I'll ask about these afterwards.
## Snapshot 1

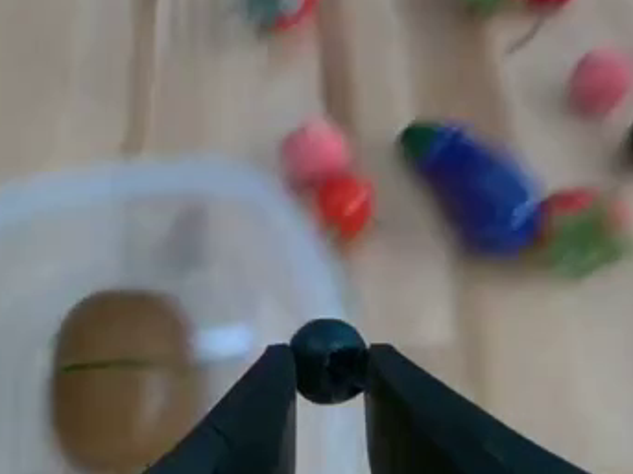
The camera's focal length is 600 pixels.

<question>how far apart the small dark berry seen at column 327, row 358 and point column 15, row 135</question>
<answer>Around 248 mm</answer>
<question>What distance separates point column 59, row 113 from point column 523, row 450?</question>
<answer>Around 297 mm</answer>
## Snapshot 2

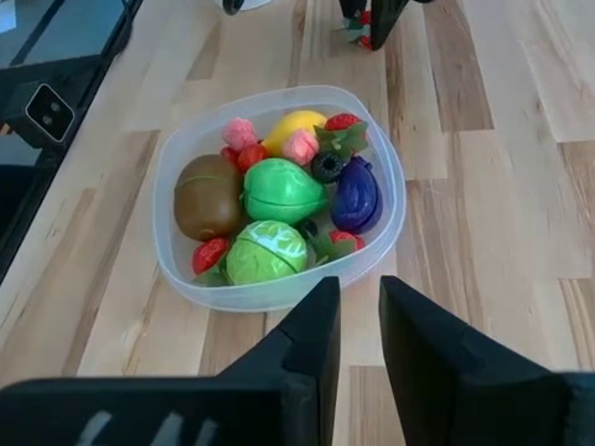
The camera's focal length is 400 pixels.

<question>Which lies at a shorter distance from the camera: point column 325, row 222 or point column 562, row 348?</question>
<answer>Point column 562, row 348</answer>
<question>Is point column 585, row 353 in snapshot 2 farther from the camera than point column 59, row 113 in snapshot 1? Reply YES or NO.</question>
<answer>NO</answer>
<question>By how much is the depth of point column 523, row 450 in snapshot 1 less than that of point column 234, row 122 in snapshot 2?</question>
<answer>265 mm</answer>
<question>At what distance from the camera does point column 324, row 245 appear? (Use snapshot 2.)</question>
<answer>Around 272 mm</answer>
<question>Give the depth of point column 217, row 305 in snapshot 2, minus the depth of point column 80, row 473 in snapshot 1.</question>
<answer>59 mm</answer>
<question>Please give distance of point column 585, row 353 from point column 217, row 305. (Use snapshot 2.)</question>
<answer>Around 231 mm</answer>
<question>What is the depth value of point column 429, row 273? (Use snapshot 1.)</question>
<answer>Around 255 mm</answer>
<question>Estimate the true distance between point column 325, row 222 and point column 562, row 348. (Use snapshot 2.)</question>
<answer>Around 172 mm</answer>
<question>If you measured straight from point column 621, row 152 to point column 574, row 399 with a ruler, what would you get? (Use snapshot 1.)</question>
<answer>Around 118 mm</answer>
